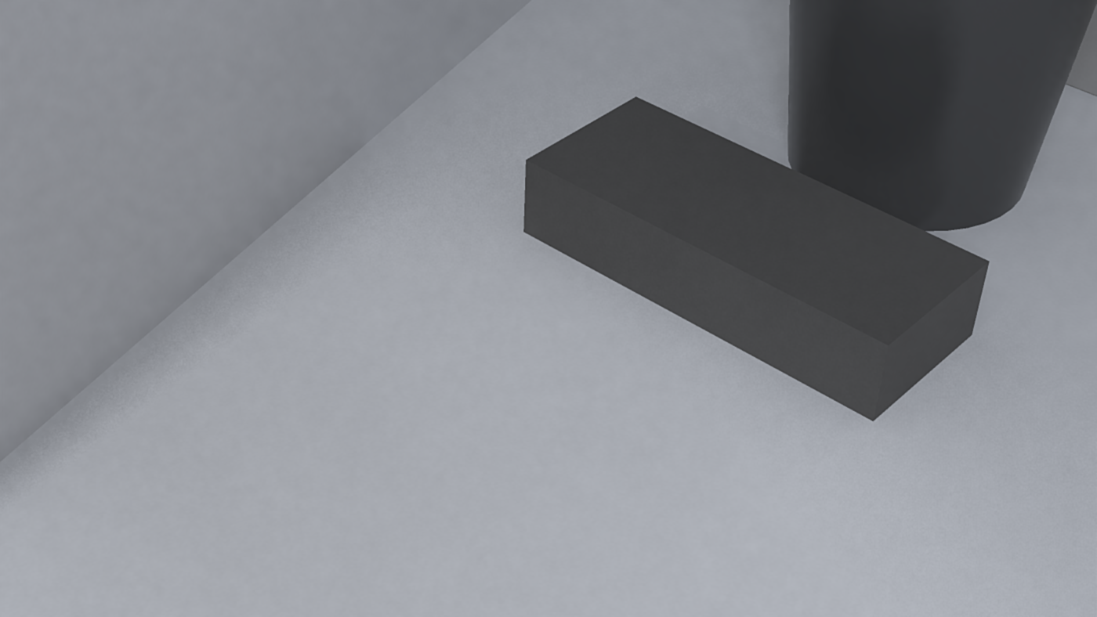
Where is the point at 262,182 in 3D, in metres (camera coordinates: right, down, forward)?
(-0.063, -0.028, 0.373)

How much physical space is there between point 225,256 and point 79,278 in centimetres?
4.9

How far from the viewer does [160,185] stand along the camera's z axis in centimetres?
33.8

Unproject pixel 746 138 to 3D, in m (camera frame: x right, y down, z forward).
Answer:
(0.049, -0.042, 0.418)

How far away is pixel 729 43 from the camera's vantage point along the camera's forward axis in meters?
0.457

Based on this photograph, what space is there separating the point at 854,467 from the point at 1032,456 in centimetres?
3.6

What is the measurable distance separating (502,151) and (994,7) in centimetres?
12.2

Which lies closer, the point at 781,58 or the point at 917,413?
the point at 917,413

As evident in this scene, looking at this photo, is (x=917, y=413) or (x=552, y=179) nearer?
(x=917, y=413)

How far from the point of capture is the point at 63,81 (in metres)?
0.301

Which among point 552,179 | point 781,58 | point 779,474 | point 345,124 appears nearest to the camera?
point 779,474

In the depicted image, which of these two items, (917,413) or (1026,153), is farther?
(1026,153)

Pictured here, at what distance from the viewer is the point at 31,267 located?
1.014 feet

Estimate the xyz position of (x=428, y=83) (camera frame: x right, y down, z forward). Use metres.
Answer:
(-0.030, -0.057, 0.431)

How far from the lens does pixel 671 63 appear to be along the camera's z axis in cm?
44.7

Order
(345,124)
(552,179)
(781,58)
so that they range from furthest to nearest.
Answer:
(781,58) > (345,124) > (552,179)

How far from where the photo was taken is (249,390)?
13.27 inches

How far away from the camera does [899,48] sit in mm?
358

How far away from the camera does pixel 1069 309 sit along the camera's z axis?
1.205 ft

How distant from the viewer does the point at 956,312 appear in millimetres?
345

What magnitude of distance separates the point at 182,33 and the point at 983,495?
0.177 m

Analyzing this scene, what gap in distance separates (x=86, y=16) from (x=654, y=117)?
0.450 feet

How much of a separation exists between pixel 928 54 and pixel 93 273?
0.176 meters
